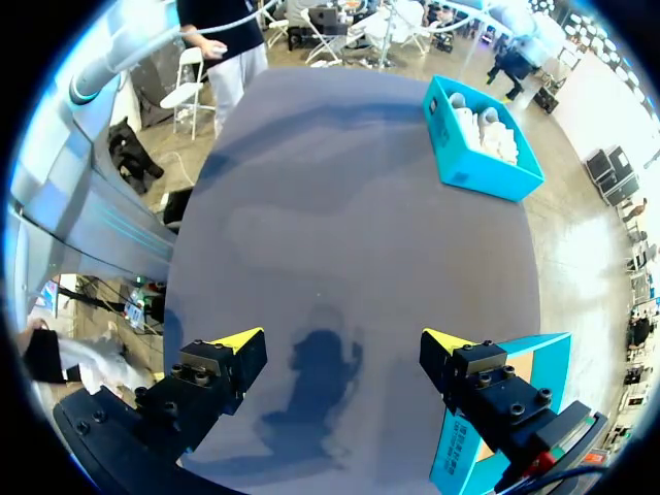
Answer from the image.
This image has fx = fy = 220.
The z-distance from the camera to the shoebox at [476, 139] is 0.455 metres.
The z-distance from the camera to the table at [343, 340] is 0.383 metres.
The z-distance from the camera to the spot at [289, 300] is 0.397 metres.
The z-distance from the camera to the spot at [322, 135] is 0.520 metres.
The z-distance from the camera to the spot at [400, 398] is 0.353 metres.
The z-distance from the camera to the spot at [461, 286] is 0.427 metres.
